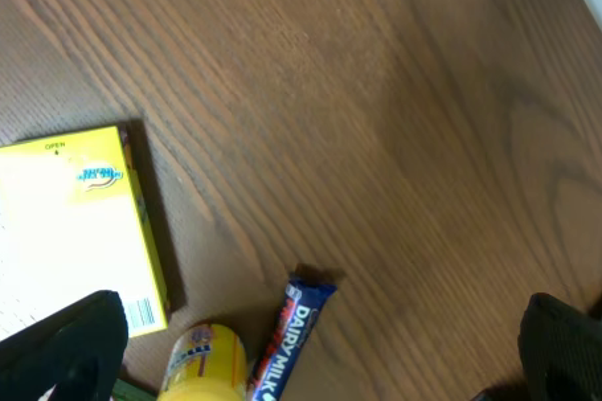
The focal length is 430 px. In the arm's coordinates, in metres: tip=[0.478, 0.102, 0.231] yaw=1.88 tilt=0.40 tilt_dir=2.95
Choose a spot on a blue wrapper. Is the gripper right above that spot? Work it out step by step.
Blue wrapper: pixel (308, 295)
Where the gripper would land: (256, 172)
Error right in the image ≈ 0.038 m
Error up in the image ≈ -0.092 m
Image right, in the arm's axes = (cos(yaw), sin(yaw)) = (cos(1.88), sin(1.88)) = (-0.304, 0.953)
Image up, in the arm's axes = (-sin(yaw), cos(yaw)) = (-0.953, -0.304)
Move = error right × image right + error up × image up = 0.038 × (-0.304, 0.953) + (-0.092) × (-0.953, -0.304) = (0.076, 0.064) m
Goal = tip + move = (0.478, 0.102) + (0.076, 0.064) = (0.554, 0.166) m
Length of the move = √(0.076² + 0.064²) = 0.099 m
Lined up (within 0.02 m)? 0.099 ≥ 0.02, so no
